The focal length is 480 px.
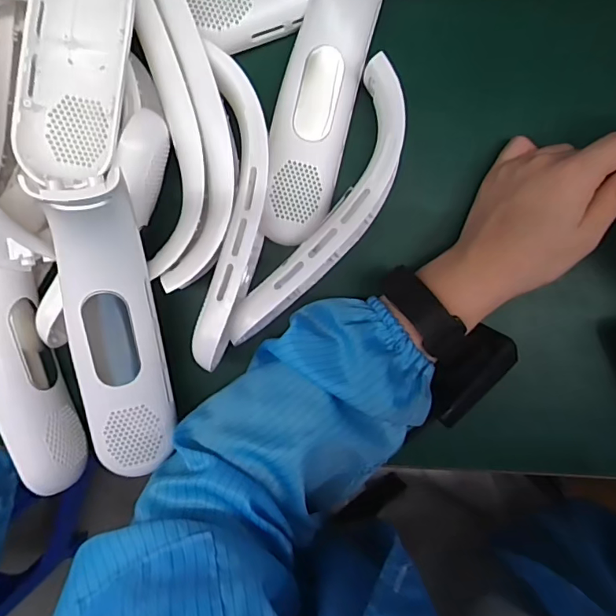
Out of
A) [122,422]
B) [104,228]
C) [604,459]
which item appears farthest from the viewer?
[604,459]

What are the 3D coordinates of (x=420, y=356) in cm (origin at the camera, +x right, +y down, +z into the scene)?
(6.8, 2.9, 28.5)

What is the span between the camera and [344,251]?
335 mm

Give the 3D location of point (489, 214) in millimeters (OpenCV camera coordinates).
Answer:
(116, -60, 295)

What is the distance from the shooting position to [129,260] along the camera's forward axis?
0.920 ft

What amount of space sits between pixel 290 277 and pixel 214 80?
0.124 m

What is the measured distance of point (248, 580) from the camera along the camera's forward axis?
0.708ft

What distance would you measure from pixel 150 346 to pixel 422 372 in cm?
16.7

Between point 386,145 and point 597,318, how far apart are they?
0.674ft

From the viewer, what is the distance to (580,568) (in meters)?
0.292

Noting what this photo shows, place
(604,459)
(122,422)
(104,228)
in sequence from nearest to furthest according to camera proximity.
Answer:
1. (104,228)
2. (122,422)
3. (604,459)

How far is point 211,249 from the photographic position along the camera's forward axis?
29.7 centimetres

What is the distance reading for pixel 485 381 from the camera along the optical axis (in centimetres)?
29.7

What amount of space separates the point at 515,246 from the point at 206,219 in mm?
189

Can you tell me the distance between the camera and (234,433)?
283mm

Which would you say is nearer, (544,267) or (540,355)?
(544,267)

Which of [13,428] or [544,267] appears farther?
[13,428]

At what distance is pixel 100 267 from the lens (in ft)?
0.904

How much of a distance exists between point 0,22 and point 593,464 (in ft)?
1.591

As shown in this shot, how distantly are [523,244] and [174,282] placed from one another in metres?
0.213

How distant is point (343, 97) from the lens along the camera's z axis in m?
0.306

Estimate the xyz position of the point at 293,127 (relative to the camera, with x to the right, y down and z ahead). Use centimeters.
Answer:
(-1.0, -11.8, 30.4)

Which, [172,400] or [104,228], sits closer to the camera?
[104,228]
